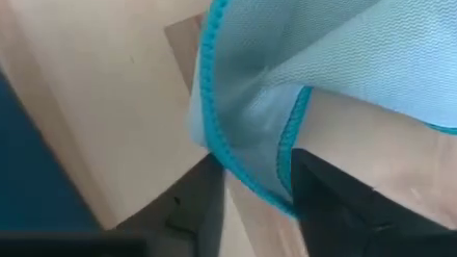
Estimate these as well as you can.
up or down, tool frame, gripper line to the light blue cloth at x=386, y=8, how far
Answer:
up 48 millimetres
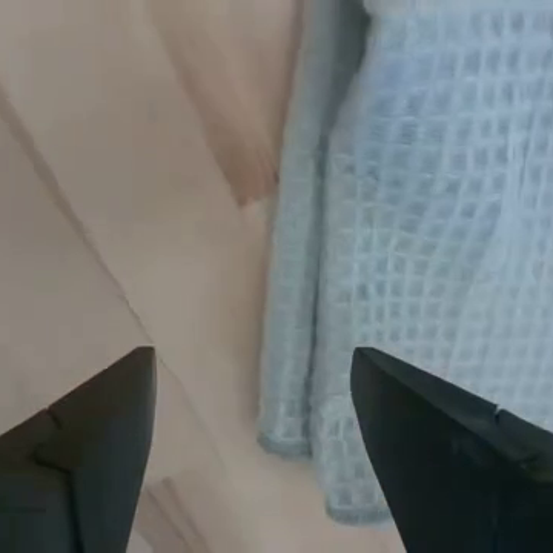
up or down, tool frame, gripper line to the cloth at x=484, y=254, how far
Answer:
up 10 millimetres
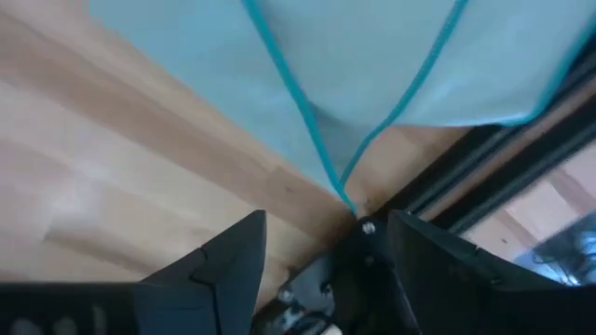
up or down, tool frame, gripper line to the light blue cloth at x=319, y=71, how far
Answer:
up 46 millimetres
